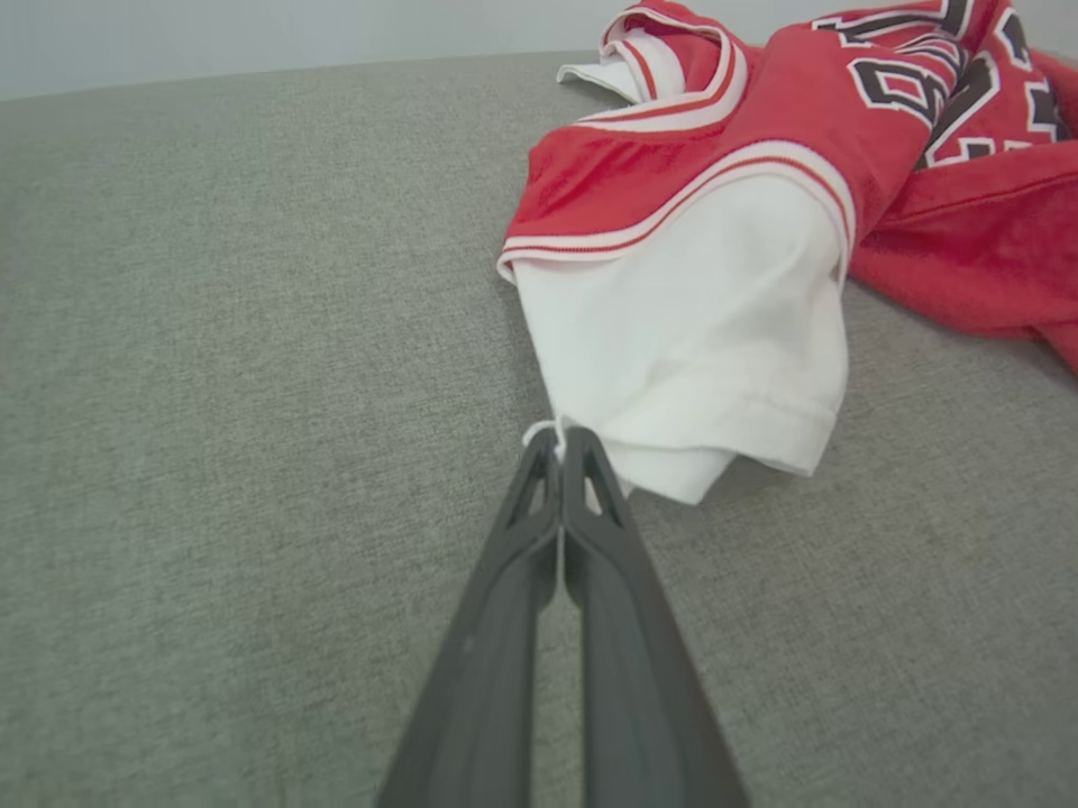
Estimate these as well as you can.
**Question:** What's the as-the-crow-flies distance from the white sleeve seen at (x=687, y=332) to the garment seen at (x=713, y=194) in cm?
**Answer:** around 4.5 centimetres

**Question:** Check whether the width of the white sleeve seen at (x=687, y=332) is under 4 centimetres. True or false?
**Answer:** false

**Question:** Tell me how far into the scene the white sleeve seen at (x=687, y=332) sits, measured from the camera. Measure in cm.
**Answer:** around 12.5 centimetres

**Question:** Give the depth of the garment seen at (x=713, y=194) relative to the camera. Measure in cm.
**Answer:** around 14.5 centimetres

